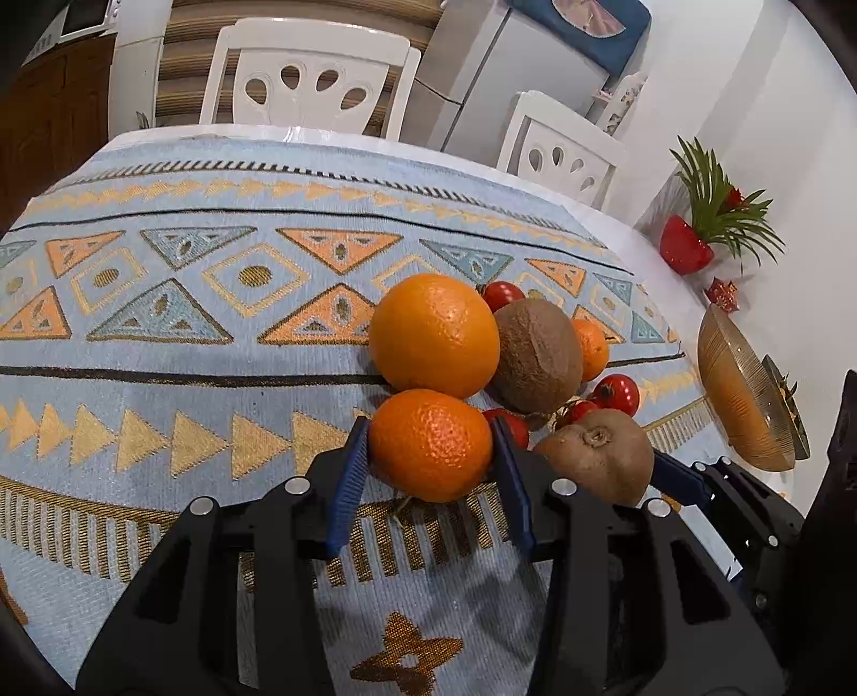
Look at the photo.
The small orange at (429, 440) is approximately 4 cm in width.
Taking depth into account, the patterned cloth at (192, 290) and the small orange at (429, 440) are 14 cm apart.
